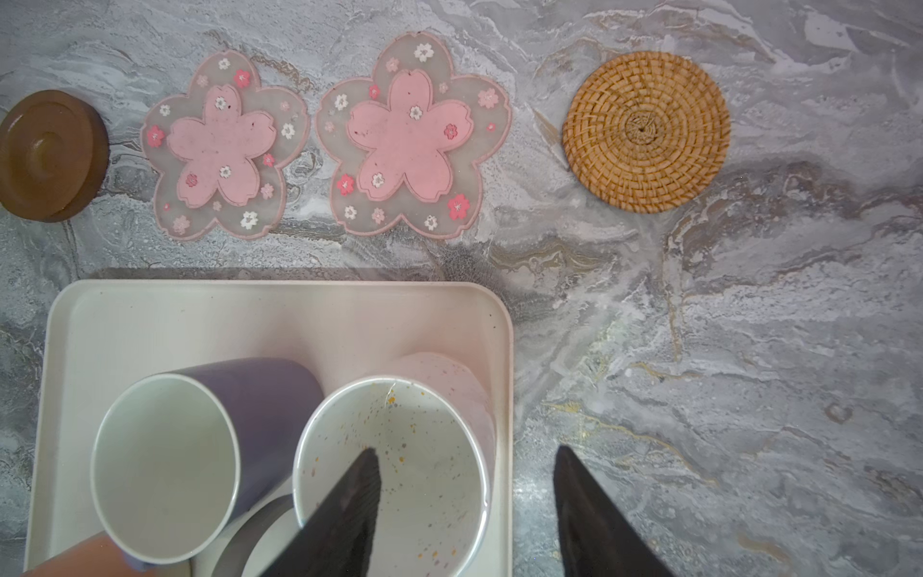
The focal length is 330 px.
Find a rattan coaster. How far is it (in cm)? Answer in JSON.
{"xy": [649, 119], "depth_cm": 22.7}
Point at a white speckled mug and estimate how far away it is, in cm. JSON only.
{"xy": [415, 411], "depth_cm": 22.9}
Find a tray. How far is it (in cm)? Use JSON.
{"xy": [126, 329], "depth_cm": 27.0}
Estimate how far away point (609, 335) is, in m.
0.223
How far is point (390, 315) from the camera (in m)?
0.241
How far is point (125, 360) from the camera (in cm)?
26.9
